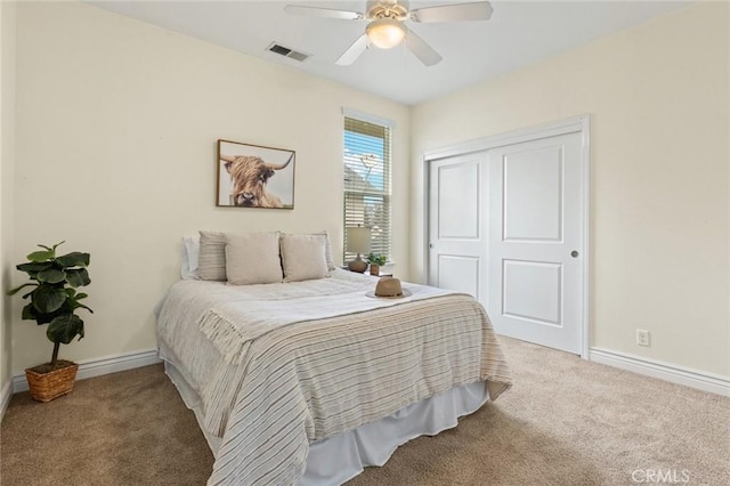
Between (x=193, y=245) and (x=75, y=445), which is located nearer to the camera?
(x=75, y=445)

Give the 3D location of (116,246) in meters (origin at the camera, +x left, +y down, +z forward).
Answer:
(1.87, 0.03, 2.71)

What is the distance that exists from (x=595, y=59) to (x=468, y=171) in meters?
1.50

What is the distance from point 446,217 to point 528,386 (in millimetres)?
2247

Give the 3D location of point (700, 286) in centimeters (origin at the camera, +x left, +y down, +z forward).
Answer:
(-233, 30, 249)

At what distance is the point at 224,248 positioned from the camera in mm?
2867

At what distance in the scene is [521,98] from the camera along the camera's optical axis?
11.6 ft

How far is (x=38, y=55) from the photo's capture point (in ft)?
7.98

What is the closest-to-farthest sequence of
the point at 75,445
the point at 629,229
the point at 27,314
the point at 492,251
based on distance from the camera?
1. the point at 75,445
2. the point at 27,314
3. the point at 629,229
4. the point at 492,251

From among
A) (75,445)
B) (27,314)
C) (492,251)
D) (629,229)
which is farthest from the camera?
(492,251)

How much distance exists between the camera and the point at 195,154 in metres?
3.07

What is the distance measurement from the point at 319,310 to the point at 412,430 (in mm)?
776

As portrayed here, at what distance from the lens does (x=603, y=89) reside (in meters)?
2.96

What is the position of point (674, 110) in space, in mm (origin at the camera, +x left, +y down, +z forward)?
(-2233, -958, 2594)

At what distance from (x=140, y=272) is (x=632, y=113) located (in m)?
4.04

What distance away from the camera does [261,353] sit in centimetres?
135

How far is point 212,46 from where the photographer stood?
10.3 feet

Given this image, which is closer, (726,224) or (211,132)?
(726,224)

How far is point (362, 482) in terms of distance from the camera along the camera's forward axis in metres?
1.52

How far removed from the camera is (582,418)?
206cm

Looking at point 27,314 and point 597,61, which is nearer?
point 27,314

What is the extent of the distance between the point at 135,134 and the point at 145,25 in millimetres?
861

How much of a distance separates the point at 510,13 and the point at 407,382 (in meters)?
2.65
